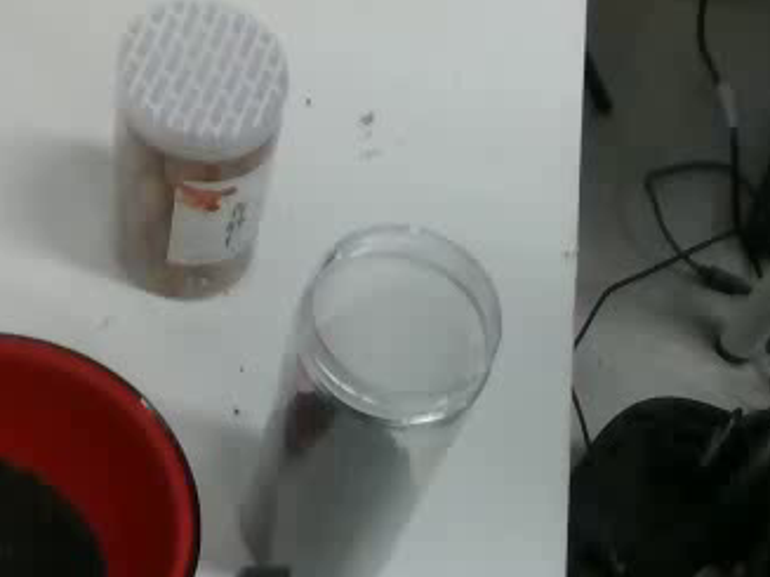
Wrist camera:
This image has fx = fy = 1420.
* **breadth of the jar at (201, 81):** 2.4 inches.
